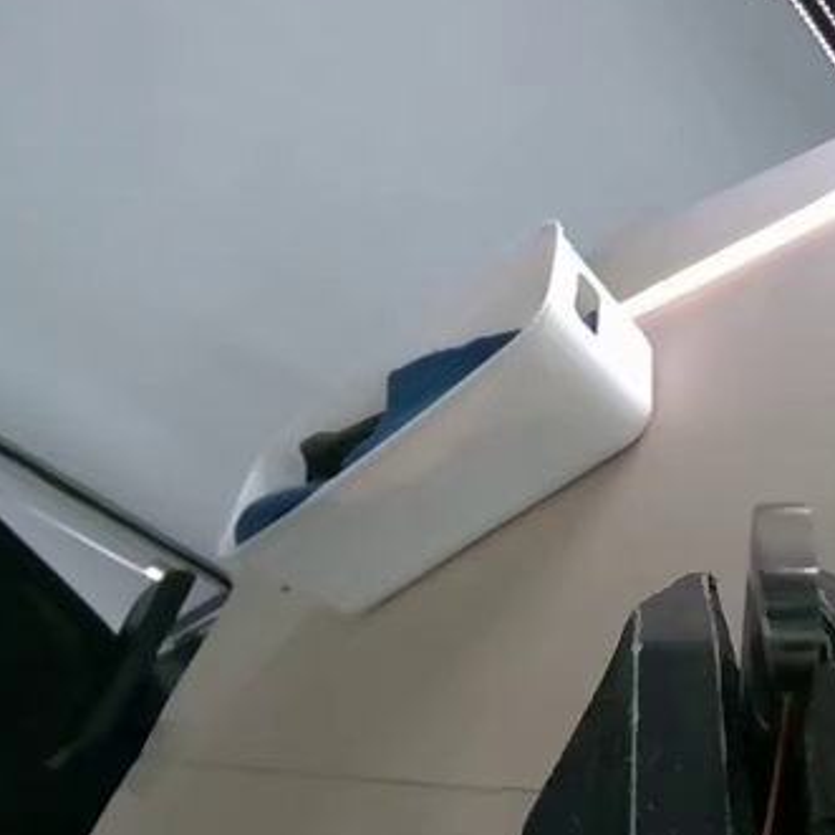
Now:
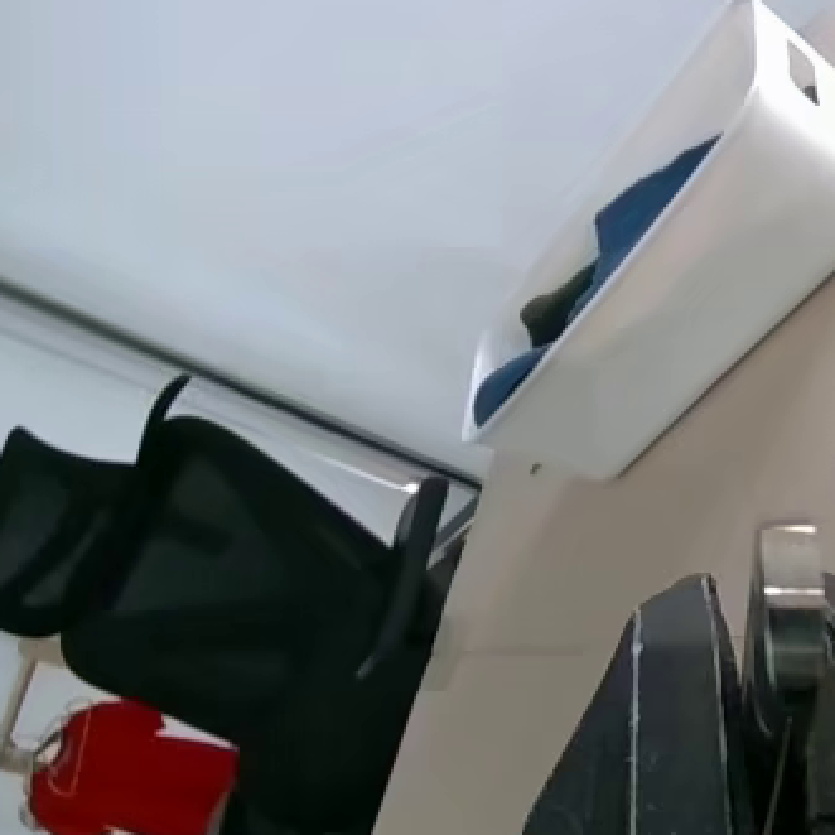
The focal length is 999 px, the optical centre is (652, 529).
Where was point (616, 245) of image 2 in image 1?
[404, 406]
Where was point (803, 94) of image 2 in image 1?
[584, 321]
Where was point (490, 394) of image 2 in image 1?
[256, 516]
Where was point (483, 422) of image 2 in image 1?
[242, 541]
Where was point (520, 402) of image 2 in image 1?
[284, 529]
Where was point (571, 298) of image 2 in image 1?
[351, 442]
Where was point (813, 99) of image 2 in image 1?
[592, 326]
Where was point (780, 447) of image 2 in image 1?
[518, 616]
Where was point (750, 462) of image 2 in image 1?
[489, 624]
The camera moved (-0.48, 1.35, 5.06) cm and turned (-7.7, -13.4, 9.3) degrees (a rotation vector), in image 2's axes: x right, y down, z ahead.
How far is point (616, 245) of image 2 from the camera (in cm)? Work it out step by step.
Match in image 1: (404, 406)
Lens distortion: small
Without the rotation = (404, 406) rotated by (7.7, 13.4, -9.3) degrees = (612, 296)
Disparity in y = 296 - 245 = 51 px
Pixels from centre = 296 - 529 = -233 px
Depth = (focal length * move down - pixels from centre * move ahead) / disparity = (999 * 1.35 - (-233) * 5.06) / 51 = (1348.65 - (-1178.98)) / 51 = 2527.63 / 51 = 49.6 cm
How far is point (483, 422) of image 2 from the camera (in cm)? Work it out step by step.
Match in image 1: (242, 541)
Lens distortion: small
Without the rotation = (242, 541) rotated by (7.7, 13.4, -9.3) degrees = (490, 454)
Disparity in y = 454 - 422 = 32 px
Pixels from centre = 454 - 529 = -75 px
Depth = (focal length * move down - pixels from centre * move ahead) / disparity = (999 * 1.35 - (-75) * 5.06) / 32 = (1348.65 - (-379.5)) / 32 = 1728.15 / 32 = 54.0 cm
